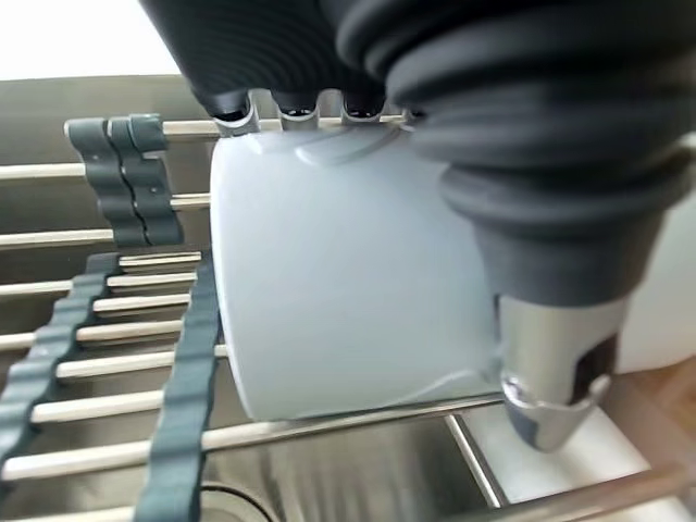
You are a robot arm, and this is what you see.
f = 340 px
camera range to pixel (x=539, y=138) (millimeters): 47
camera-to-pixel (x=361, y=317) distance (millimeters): 85
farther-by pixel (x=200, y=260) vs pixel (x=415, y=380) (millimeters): 56
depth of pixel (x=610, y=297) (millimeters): 63
